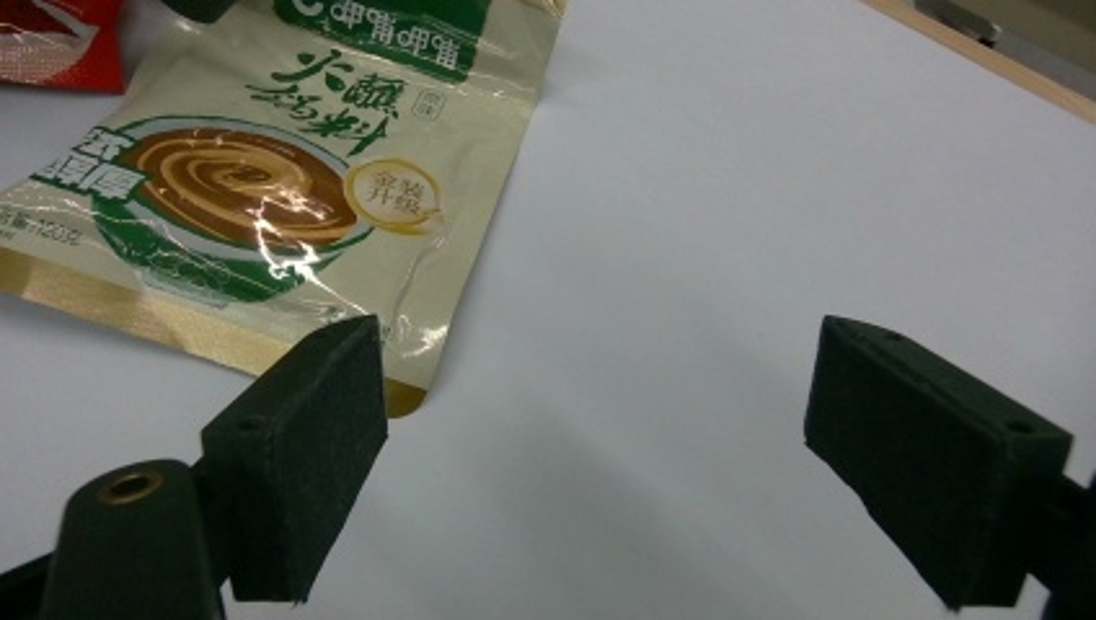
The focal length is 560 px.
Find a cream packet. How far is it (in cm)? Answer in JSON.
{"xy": [267, 205], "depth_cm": 14.8}
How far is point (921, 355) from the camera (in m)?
0.081
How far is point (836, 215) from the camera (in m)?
0.214
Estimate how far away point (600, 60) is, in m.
0.242
